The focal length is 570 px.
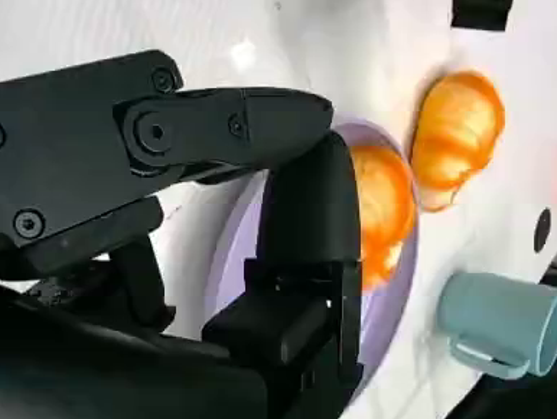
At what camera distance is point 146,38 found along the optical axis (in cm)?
24.0

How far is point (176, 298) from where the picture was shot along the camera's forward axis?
0.274 m

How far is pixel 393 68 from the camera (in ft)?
1.266

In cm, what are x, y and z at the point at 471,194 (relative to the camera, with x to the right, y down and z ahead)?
(17.7, -1.4, 52.5)

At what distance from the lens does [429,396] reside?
1.789 feet

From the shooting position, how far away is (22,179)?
0.073 metres

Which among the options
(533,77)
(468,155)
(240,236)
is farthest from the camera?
(533,77)

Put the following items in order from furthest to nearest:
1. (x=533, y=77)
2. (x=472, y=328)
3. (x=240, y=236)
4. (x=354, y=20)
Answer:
(x=533, y=77) → (x=472, y=328) → (x=354, y=20) → (x=240, y=236)

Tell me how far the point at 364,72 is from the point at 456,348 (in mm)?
264

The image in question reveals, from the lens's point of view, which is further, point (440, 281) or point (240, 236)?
point (440, 281)

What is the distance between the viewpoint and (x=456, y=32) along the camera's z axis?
44.6 cm

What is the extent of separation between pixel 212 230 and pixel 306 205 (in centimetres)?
17.0

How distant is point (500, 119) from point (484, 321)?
6.91 inches

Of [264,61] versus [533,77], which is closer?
[264,61]

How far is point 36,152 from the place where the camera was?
74 millimetres

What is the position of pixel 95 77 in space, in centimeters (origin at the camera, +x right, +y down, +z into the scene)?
(-2.6, -1.8, 8.1)

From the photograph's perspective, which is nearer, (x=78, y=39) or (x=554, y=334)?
(x=78, y=39)

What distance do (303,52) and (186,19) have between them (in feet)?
0.268

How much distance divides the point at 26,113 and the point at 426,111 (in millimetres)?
374

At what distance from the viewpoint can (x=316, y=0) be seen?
316mm

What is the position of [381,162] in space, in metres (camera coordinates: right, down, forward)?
(0.058, -0.026, 0.323)

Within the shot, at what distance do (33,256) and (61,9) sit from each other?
16.5cm

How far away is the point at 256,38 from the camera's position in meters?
0.287
